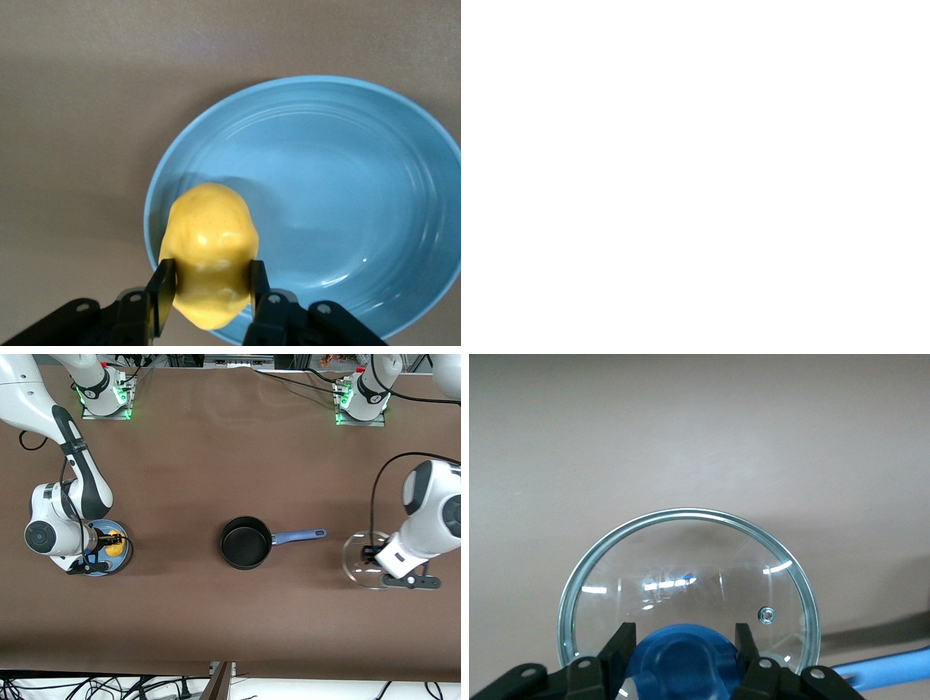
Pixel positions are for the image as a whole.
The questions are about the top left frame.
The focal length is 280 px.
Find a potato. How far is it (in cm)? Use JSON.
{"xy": [209, 252], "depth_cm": 14.3}
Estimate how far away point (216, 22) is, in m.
0.15
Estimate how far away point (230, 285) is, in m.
0.15
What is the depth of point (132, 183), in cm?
19.1
